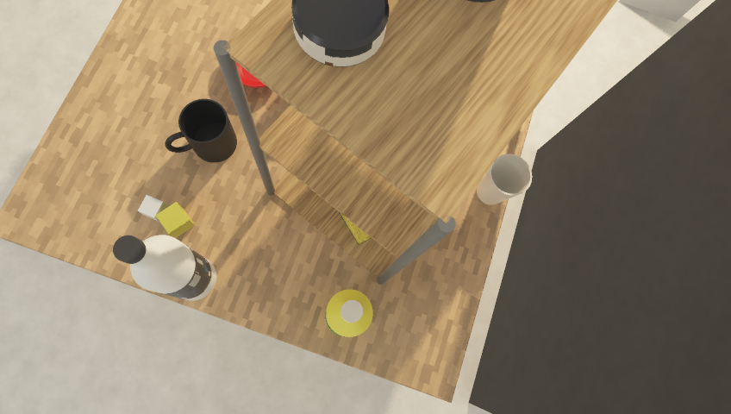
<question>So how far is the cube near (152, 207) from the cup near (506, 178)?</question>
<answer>About 24.7 inches</answer>
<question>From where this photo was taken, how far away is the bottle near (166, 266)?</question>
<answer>About 24.4 inches</answer>
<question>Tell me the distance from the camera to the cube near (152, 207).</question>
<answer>About 32.5 inches</answer>
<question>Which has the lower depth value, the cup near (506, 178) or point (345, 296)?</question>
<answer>Point (345, 296)</answer>
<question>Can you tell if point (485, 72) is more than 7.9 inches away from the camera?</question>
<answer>Yep</answer>
